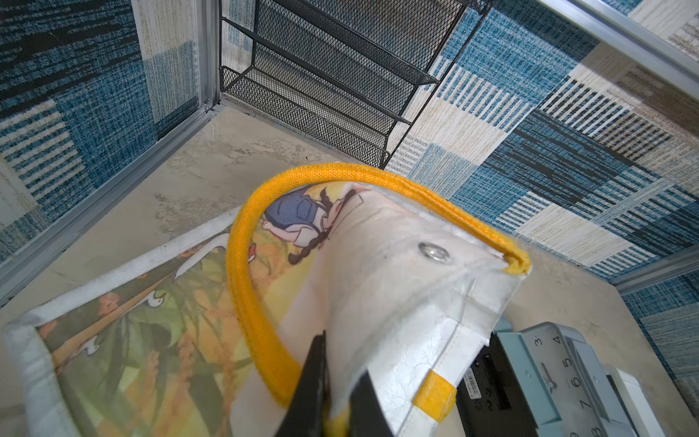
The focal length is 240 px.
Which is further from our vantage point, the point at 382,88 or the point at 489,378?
the point at 382,88

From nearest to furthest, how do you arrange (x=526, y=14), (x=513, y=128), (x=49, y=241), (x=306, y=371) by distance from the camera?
(x=306, y=371) < (x=49, y=241) < (x=526, y=14) < (x=513, y=128)

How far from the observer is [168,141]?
0.48 metres

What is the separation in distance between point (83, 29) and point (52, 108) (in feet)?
0.31

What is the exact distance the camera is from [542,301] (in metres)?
0.53

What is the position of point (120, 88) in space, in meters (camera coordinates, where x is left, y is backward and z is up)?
(0.327, -0.366, 0.174)

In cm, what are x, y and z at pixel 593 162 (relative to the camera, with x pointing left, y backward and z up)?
(-54.4, -51.7, 9.7)

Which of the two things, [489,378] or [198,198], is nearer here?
[489,378]

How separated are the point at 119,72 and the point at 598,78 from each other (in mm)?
774

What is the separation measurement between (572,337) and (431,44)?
489mm

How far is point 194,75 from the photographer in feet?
1.75

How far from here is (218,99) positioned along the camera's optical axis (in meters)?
0.58

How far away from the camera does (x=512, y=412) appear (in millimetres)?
277

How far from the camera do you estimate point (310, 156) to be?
21.96 inches

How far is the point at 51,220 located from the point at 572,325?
3.088ft

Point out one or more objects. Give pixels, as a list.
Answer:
- yellow handle (242, 265)

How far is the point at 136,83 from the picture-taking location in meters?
0.39

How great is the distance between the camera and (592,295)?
24.49 inches
